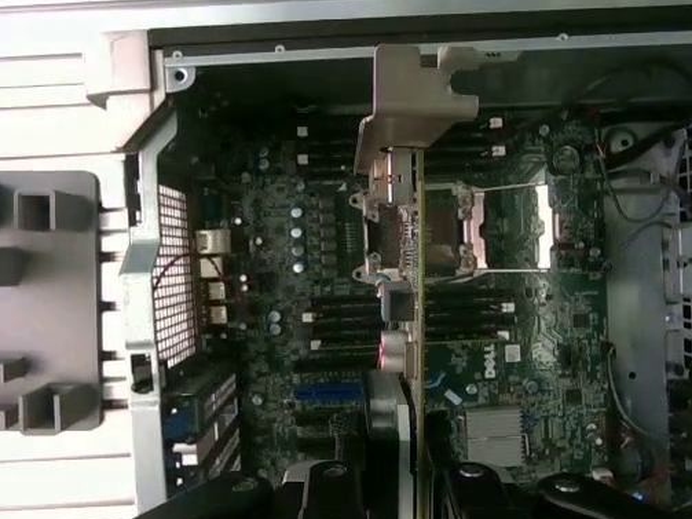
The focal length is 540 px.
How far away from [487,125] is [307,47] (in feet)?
0.597

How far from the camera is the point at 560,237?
40.7cm

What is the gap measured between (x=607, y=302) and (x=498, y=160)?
0.453 feet

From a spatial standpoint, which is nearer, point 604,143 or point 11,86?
point 604,143

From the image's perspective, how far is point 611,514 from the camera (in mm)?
89

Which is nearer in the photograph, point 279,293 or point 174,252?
point 174,252

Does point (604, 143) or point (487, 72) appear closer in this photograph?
point (487, 72)

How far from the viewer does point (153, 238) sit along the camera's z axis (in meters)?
0.282

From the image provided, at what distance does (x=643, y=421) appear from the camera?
16.60 inches

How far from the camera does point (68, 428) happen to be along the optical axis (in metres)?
0.426

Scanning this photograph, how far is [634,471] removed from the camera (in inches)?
16.08

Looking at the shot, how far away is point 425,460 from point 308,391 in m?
0.291

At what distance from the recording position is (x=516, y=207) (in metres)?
0.410

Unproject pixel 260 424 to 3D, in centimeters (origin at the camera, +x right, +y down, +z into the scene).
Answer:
(-6.5, 12.7, 41.7)

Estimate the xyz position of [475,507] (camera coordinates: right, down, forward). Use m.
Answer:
(0.022, 0.043, 0.092)

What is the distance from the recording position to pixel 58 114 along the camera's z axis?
1.436 feet

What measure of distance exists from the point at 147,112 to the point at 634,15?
24.3cm

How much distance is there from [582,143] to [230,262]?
0.924 ft

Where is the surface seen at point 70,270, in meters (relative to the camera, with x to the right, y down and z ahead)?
(-0.218, 0.009, 0.434)

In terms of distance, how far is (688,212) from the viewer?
381 mm

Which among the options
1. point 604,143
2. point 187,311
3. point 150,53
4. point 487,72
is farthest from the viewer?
point 604,143

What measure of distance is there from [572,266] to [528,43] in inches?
7.87

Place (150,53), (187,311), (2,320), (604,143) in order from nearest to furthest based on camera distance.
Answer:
1. (150,53)
2. (187,311)
3. (604,143)
4. (2,320)
